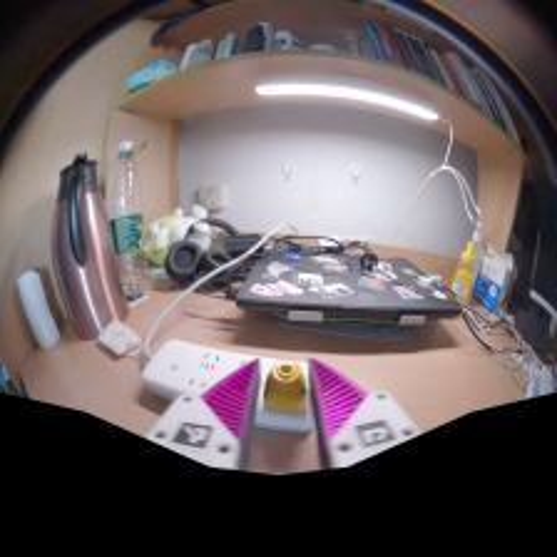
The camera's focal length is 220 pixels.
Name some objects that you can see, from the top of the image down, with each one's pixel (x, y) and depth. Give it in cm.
1. clear plastic bottle: [123, 202], 31.2 cm
2. green and white plush toy: [165, 232], 45.4 cm
3. black headphones: [185, 259], 43.5 cm
4. black laptop with stickers: [289, 287], 31.0 cm
5. small white packet: [118, 336], 23.5 cm
6. white power strip: [177, 369], 19.1 cm
7. yellow bottle: [284, 384], 13.9 cm

